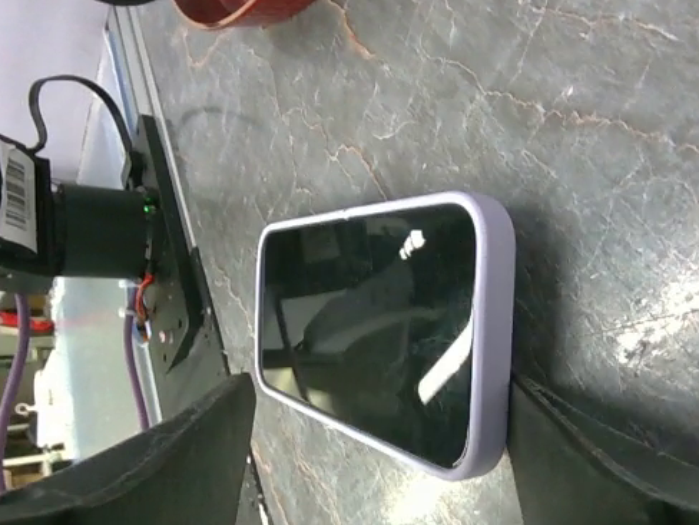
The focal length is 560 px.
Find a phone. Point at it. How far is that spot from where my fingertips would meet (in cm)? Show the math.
Where the fingertips would meet: pixel (379, 389), depth ~ 14.9 cm
Phone: pixel (384, 301), depth ~ 17.2 cm
Forward = object depth - fingertip depth = 17.2 - 14.9 = 2.3 cm
Right of the fingertips ~ 0.1 cm
Down from the fingertips ~ -2.4 cm
Total distance = sqrt(forward**2 + right**2 + down**2) = sqrt(2.3**2 + 0.1**2 + (-2.4)**2) = 3.3 cm
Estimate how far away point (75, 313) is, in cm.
71.0
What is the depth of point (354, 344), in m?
0.186
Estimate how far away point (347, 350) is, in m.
0.189
